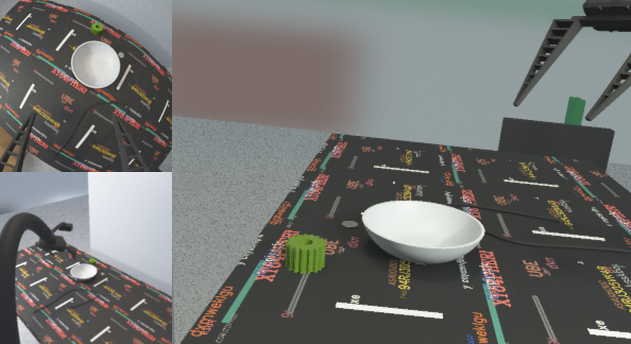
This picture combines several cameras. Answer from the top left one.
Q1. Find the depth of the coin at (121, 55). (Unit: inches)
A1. ~11.4in

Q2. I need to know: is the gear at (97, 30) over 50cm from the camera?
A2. No

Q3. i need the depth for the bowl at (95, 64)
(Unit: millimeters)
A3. ~279mm

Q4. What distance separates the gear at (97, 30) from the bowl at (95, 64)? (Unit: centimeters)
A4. ~10.8cm

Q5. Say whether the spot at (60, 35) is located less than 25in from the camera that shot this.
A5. Yes

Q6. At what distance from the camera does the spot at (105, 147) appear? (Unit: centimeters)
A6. ~26.6cm

